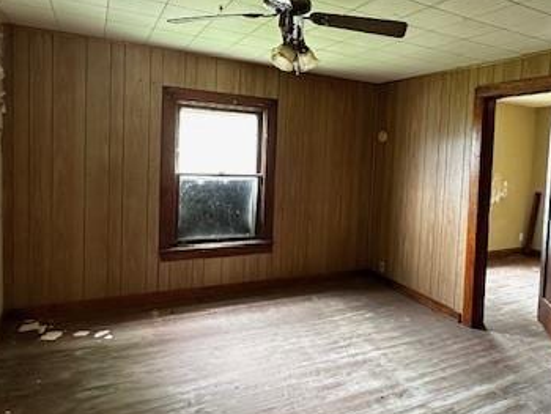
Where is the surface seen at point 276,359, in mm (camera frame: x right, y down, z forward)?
(28, 1093, 3095)

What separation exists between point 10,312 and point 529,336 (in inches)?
172

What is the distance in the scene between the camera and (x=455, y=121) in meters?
3.85

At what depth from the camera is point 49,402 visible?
260 cm

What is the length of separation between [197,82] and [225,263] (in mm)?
1836

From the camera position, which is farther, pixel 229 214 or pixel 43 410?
pixel 229 214

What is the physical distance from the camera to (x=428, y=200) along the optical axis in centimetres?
424

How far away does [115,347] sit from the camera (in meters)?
3.28

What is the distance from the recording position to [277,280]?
15.4 feet

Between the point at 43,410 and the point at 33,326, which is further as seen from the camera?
the point at 33,326

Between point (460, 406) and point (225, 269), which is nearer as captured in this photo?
point (460, 406)

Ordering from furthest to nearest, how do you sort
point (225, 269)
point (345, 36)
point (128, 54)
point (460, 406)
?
1. point (225, 269)
2. point (128, 54)
3. point (345, 36)
4. point (460, 406)

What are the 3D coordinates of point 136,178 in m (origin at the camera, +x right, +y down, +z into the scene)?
(-1.24, -0.27, 3.95)

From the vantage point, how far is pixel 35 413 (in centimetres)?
250

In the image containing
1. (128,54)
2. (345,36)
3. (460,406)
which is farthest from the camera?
(128,54)

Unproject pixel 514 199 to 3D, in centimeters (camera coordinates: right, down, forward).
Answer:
(390, -14, 639)

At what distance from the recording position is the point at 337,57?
3.73 m

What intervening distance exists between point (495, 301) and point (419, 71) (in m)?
2.61

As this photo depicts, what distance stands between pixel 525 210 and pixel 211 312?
541 cm

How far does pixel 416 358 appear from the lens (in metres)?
3.11

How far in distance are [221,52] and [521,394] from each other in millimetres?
3613

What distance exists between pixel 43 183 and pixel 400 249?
11.7ft

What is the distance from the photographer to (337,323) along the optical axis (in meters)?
3.75
